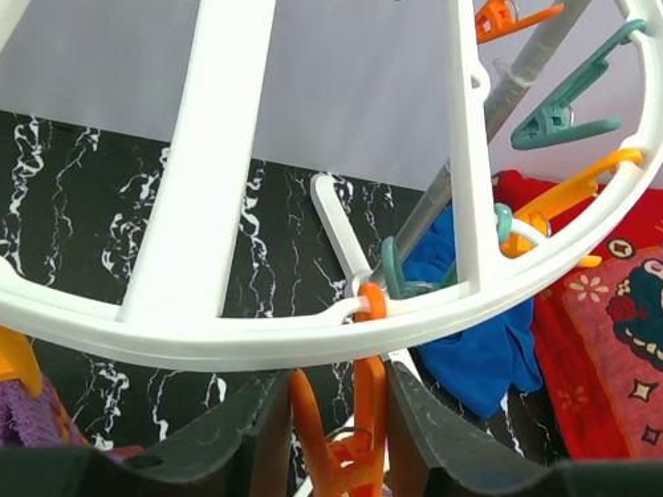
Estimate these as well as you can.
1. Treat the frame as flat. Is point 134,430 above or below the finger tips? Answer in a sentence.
Point 134,430 appears below the finger tips in the frame.
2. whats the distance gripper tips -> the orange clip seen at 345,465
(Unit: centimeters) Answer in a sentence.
Distance from the claw tips to the orange clip seen at 345,465 is estimated at 2.6 centimeters.
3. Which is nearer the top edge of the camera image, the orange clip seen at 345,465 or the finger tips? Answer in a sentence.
The finger tips are nearer the top of the camera image than the orange clip seen at 345,465.
